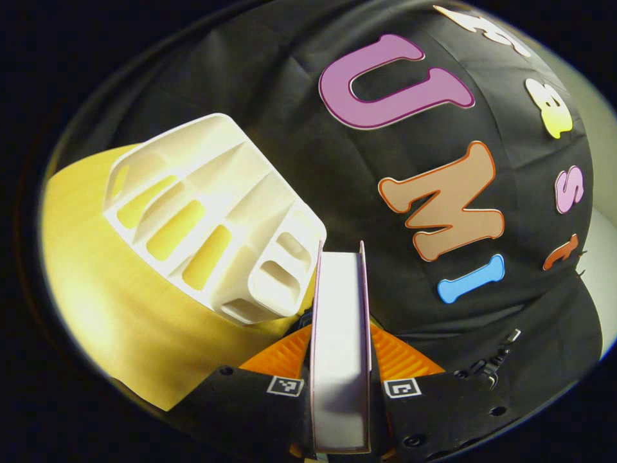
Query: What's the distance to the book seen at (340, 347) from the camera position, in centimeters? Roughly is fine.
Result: 9 cm
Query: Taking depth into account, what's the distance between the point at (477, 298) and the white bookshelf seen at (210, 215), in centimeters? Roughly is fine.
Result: 97 cm
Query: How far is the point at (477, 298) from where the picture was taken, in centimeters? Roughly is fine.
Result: 58 cm
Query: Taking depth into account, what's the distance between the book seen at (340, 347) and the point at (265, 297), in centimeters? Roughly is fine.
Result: 21 cm
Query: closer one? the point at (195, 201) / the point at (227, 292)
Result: The point at (227, 292)
